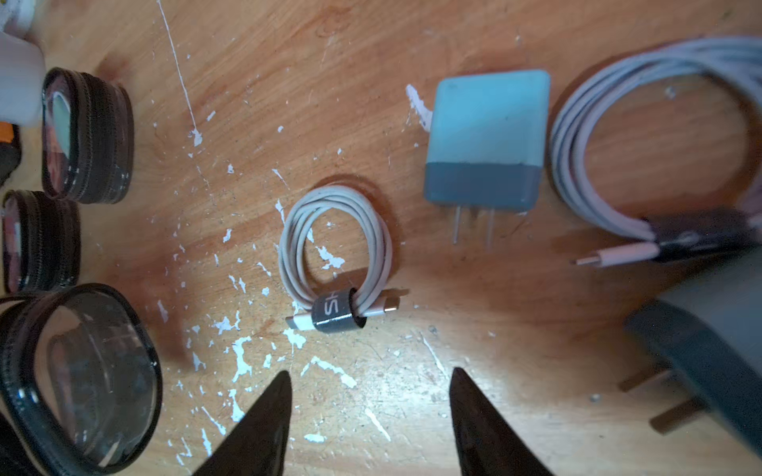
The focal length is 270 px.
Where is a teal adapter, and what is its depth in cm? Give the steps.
Pixel: (486, 136)
Endpoints: (428, 147), (543, 157)
Apparent size = sqrt((543 - 428)^2 + (157 - 147)^2) = 115 px
Physical size ≈ 4.1 cm
Distance = focal length * physical size / apparent size = 270 * 4.1 / 115 = 9.6 cm
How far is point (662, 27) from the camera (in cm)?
9.7
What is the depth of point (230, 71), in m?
0.189
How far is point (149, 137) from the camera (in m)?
0.232
